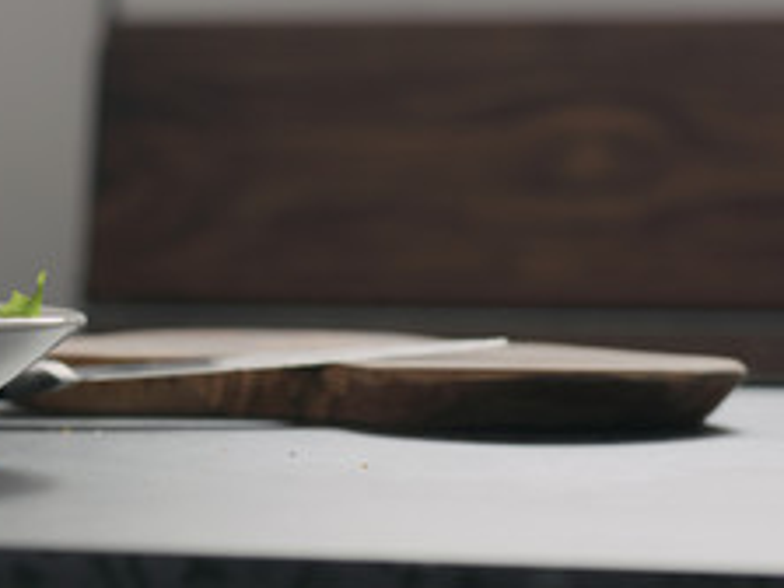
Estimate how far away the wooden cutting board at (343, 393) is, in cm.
138.3
